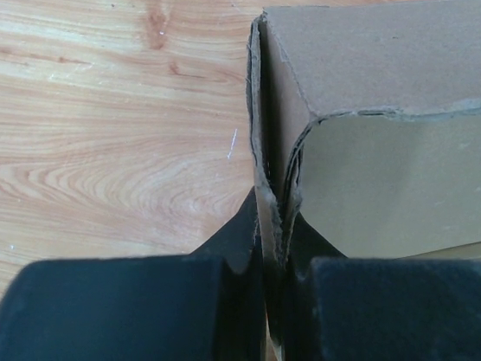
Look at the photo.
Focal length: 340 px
1. What is the Euclidean distance from the gripper fingertips to the box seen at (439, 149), in m? Use a full sentence.
The separation between the fingertips and the box measures 0.099 meters.
